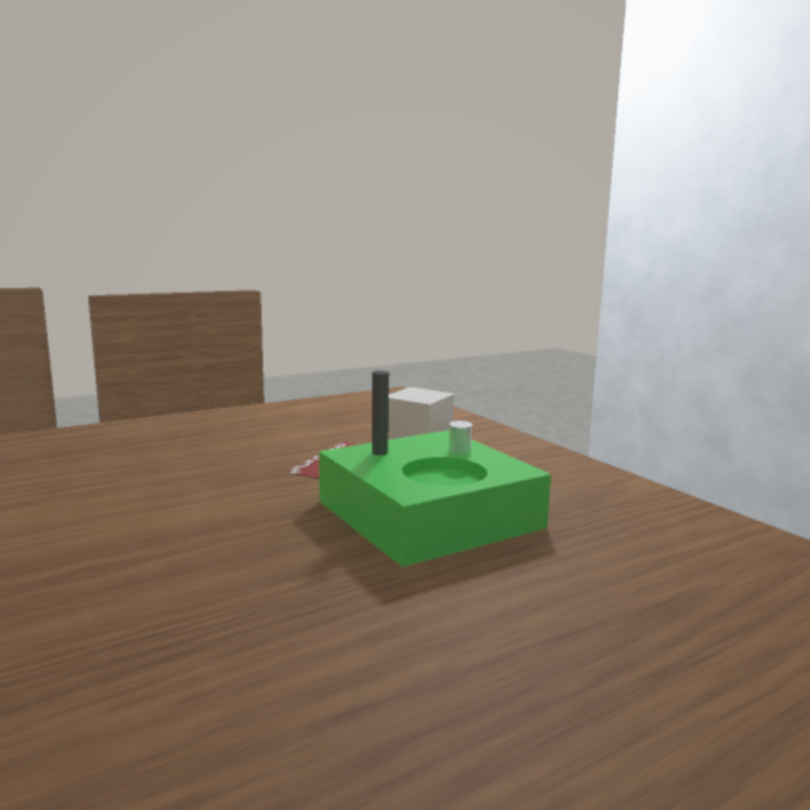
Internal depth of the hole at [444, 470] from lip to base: 0.008 m
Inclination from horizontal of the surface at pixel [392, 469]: 0 deg
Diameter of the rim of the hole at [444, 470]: 0.053 m
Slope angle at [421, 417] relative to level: 90 deg
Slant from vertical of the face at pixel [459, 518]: 0 deg
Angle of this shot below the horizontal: 14 deg
